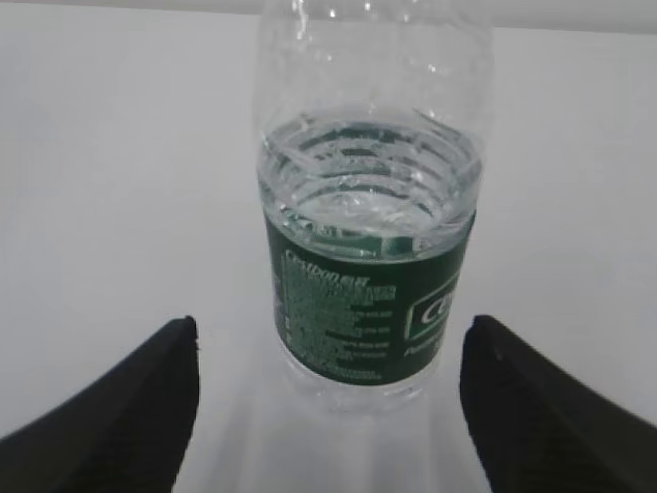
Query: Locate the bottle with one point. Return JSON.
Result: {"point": [370, 277]}
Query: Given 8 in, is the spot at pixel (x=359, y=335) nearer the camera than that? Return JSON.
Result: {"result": true}
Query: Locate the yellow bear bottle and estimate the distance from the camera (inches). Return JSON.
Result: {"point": null, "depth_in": null}
